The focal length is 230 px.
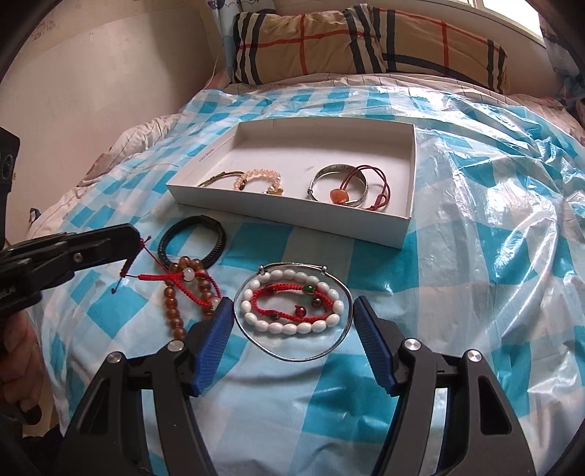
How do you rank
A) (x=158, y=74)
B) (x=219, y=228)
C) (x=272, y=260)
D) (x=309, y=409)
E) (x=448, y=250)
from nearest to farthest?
(x=309, y=409), (x=448, y=250), (x=272, y=260), (x=219, y=228), (x=158, y=74)

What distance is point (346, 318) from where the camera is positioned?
14.4 centimetres

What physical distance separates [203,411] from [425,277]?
0.17m

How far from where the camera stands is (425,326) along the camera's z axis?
0.12 metres

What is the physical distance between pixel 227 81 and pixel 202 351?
1.08m

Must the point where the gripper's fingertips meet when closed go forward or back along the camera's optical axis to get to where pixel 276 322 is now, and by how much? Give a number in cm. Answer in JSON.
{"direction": "forward", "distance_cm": 1.9}

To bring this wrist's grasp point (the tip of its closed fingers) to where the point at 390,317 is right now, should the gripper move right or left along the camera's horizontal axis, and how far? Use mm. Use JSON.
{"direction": "right", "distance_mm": 63}

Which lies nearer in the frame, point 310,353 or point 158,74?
point 310,353

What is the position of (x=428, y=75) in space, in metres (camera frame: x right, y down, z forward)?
(0.442, -0.557, 0.476)

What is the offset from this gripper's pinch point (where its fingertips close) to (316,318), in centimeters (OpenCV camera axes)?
(1.4, 1.2, 1.6)

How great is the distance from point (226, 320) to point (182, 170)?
257 millimetres

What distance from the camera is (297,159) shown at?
28.1cm

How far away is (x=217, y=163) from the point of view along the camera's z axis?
1.084 feet

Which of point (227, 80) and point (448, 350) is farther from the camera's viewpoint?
point (227, 80)

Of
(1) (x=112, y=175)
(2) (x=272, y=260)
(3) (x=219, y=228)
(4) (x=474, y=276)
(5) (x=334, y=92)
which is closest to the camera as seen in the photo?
(4) (x=474, y=276)

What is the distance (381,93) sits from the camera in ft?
1.55

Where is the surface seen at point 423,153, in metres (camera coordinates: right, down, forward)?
(0.158, -0.112, 0.226)

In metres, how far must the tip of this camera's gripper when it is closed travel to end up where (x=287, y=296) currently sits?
0.03

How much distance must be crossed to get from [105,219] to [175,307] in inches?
10.79

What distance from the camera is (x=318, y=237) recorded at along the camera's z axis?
0.19m

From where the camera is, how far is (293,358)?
0.13 meters

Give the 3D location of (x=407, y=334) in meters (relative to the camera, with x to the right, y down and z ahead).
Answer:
(0.072, 0.056, 0.121)

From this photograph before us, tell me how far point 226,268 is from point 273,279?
0.04 metres

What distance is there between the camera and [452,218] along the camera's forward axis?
0.15 metres

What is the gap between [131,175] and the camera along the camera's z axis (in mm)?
386

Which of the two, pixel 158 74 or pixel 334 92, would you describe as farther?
pixel 158 74

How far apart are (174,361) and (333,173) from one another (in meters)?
0.23
